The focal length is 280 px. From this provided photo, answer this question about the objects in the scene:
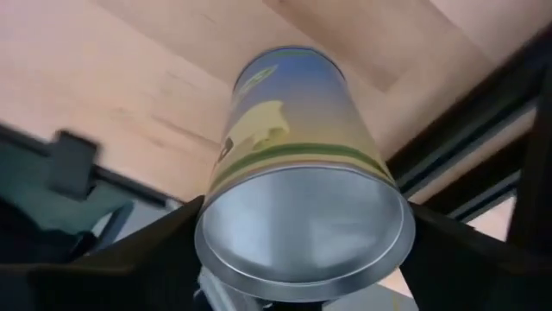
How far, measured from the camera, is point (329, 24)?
135 mm

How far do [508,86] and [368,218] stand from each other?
0.403 ft

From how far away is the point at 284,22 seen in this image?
135mm

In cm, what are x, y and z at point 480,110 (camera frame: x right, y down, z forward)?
(10.9, -2.5, 14.6)

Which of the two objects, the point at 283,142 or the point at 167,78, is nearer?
the point at 283,142

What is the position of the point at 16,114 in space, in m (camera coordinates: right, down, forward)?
(-0.156, -0.026, 0.167)

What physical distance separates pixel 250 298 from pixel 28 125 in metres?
0.185

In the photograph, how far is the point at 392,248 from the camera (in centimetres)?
8.5

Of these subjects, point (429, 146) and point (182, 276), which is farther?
point (429, 146)

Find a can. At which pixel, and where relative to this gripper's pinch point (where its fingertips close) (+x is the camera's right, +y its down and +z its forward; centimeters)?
[301, 173], offset (-0.4, -1.4, -3.7)

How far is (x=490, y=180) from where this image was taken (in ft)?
0.554

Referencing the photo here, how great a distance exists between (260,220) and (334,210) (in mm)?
21

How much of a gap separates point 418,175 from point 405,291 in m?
0.168

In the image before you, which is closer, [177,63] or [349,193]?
[349,193]

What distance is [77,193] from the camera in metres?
0.192

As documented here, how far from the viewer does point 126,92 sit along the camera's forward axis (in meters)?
0.157

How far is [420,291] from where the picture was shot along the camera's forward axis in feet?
0.272

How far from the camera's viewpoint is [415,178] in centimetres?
17.1
